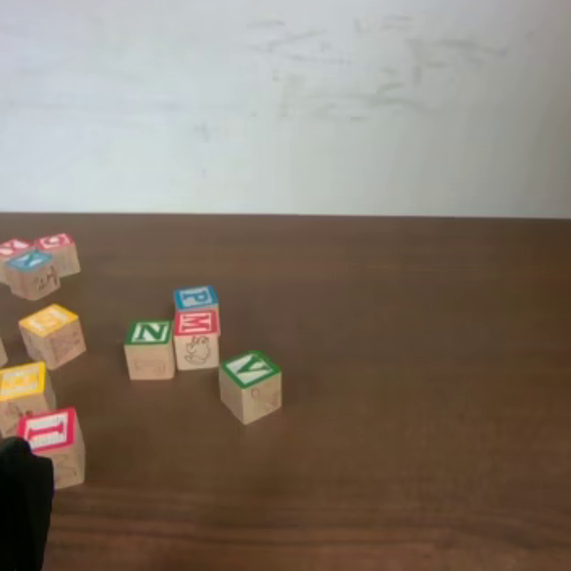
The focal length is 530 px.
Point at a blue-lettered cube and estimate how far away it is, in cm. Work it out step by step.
Pixel: (30, 271)
Edge pixels: (10, 285), (55, 265)
Size in pixels = sqrt((55 - 10)**2 + (285 - 265)**2) = 49 px
True size ~ 4.0 cm
Depth = focal length * true size / size in pixels = 530 * 4.0 / 49 = 43.3 cm
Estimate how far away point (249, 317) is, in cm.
43.9
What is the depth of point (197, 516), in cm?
27.5
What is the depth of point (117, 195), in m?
0.617
